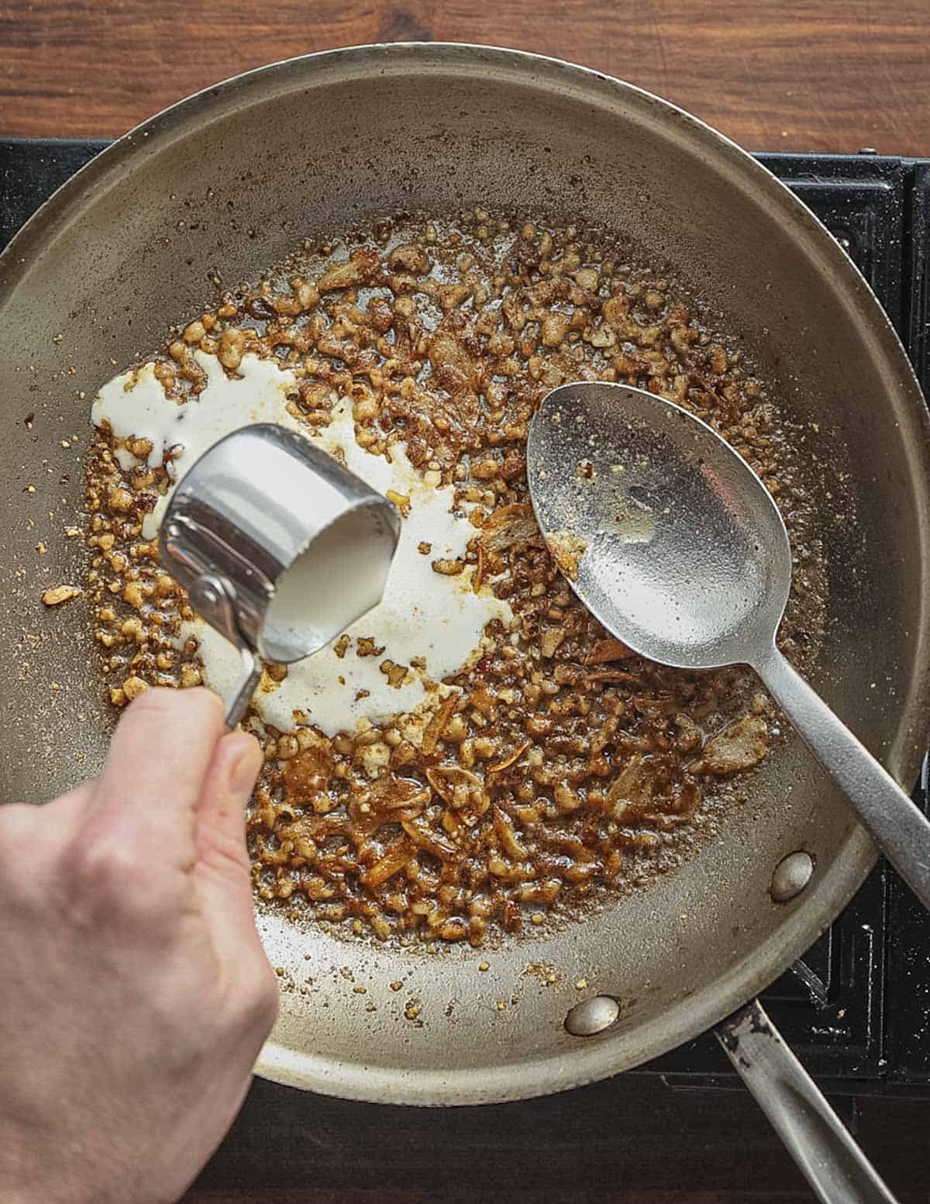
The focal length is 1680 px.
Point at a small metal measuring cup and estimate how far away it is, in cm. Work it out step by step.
Position in the image: (277, 548)
Opposite edges: (265, 422), (287, 664)
Size in pixels = √((287 - 265)² + (664 - 422)²) = 243 px
True size ≈ 5.9 cm
Depth = focal length × true size / size in pixels = 1680 × 5.9 / 243 = 40.8 cm
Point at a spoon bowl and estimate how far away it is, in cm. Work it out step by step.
Position in the image: (659, 525)
Opposite edges: (553, 390), (758, 648)
Size in pixels = √((758 - 553)² + (648 - 390)²) = 330 px
True size ≈ 9.2 cm
Depth = focal length × true size / size in pixels = 1680 × 9.2 / 330 = 46.8 cm
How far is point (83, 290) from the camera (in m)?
0.47
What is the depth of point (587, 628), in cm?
48.1
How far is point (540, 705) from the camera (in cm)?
48.2
